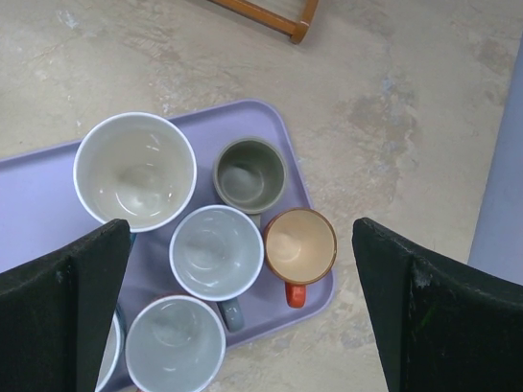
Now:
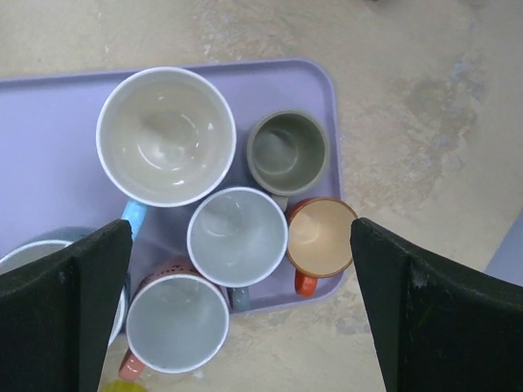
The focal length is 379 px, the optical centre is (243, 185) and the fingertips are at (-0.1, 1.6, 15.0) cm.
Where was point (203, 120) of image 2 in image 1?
[169, 161]
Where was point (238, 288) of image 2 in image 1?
[228, 302]
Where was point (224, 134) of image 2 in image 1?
[187, 165]
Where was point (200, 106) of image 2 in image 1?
[163, 149]
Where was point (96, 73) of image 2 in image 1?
[71, 143]
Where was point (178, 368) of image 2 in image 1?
out of view
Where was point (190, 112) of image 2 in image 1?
[157, 159]
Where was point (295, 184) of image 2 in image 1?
[264, 202]
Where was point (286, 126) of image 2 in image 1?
[246, 156]
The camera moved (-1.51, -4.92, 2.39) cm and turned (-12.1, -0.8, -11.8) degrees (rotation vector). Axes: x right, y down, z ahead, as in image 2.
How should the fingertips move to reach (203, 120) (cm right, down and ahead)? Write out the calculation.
In image 1: (169, 161)
Lens distortion: small
Corrected for the turn = (169, 161) rotated by (12.1, 0.8, 11.8) degrees = (187, 64)
Parallax in y = 64 - 120 = -56 px
Pixels from centre = 64 - 185 = -121 px
Depth = (focal length × move down - pixels from centre × move ahead) / parallax = (379 × (-4.92) - (-121) × 2.39) / (-56) = (-1864.68 - (-289.19)) / (-56) = -1575.49 / (-56) = 28.1 cm
Right of the camera = (x - centre x) × depth / focal length = (203 - 243) × 28.1 / 379 = -3.0 cm
Down from the camera = (y - centre y) × depth / focal length = (120 - 185) × 28.1 / 379 = -4.8 cm
From the fingertips = (right, down, depth) - fingertips = (-3.0, -4.8, 28.1) - (-0.1, 1.6, 15.0) = (-2.9, -6.4, 13.1) cm
Between the fingers? no
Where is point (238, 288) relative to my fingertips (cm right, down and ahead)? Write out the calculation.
In image 1: (228, 302)
Lens distortion: small
Corrected for the turn = (228, 302) rotated by (12.1, 0.8, 11.8) degrees = (219, 214)
Parallax in y = 214 - 288 = -74 px
Pixels from centre = 214 - 185 = 29 px
Depth = (focal length × move down - pixels from centre × move ahead) / parallax = (379 × (-4.92) - 29 × 2.39) / (-74) = (-1864.68 - 69.31) / (-74) = -1933.99 / (-74) = 26.1 cm
Right of the camera = (x - centre x) × depth / focal length = (238 - 243) × 26.1 / 379 = -0.3 cm
Down from the camera = (y - centre y) × depth / focal length = (288 - 185) × 26.1 / 379 = 7.1 cm
From the fingertips = (right, down, depth) - fingertips = (-0.3, 7.1, 26.1) - (-0.1, 1.6, 15.0) = (-0.2, 5.5, 11.1) cm
Between the fingers? no
